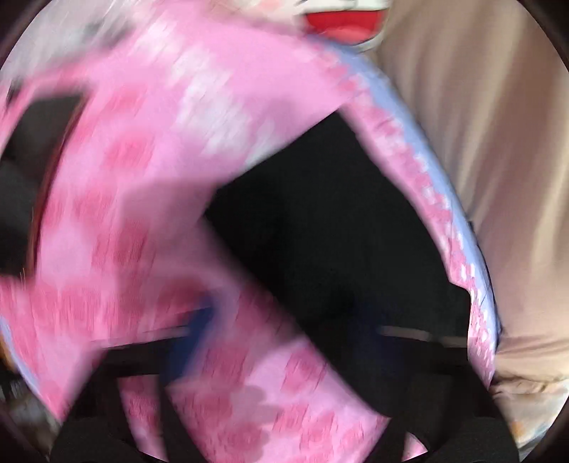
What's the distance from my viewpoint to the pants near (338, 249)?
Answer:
About 14.9 cm
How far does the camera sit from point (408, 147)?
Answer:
About 32.2 cm
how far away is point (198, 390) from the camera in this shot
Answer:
About 9.5 cm
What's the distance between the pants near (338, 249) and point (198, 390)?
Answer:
About 13.0 cm
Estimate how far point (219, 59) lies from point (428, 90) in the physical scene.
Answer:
About 40.5 cm
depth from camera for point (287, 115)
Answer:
About 18.8 cm
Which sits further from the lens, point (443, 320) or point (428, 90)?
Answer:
Point (428, 90)
